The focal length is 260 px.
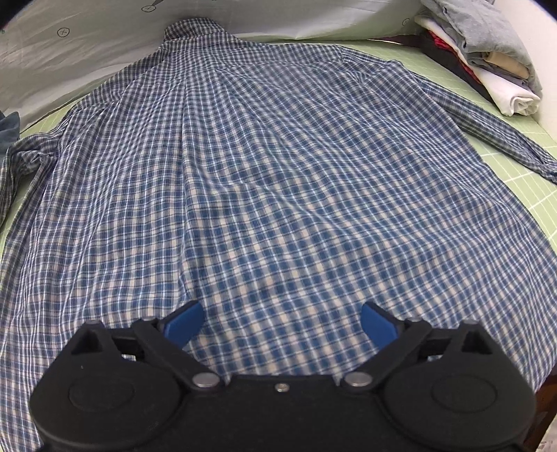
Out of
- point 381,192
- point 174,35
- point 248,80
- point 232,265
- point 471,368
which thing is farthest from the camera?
point 174,35

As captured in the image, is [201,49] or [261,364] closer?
[261,364]

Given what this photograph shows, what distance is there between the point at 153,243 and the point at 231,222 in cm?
6.3

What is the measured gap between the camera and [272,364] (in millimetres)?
136

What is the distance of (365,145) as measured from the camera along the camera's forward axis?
0.226 meters

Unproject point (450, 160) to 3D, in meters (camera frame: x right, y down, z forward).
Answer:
(0.183, -0.088, 0.235)

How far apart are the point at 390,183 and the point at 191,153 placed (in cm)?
17.7

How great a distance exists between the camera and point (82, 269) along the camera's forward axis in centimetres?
16.4

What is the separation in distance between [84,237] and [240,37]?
1.540 feet

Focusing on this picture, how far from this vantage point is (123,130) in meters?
0.246

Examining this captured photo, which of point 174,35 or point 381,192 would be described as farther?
point 174,35

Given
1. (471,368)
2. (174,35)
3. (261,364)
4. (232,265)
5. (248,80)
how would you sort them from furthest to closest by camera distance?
(174,35)
(248,80)
(232,265)
(261,364)
(471,368)

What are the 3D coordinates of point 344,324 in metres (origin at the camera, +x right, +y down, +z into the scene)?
(0.036, 0.051, 0.149)

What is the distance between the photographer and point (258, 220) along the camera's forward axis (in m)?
0.182

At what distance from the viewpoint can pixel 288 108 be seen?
0.831 feet

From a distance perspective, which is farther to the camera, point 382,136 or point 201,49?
point 201,49

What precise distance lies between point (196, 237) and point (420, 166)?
20.0 cm

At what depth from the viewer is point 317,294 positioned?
159 mm

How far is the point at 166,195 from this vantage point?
0.195 m

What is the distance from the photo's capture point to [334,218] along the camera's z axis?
19.0cm

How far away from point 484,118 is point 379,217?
340 mm

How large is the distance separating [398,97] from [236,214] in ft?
0.834

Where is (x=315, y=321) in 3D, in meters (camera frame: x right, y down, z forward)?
(0.018, 0.049, 0.150)
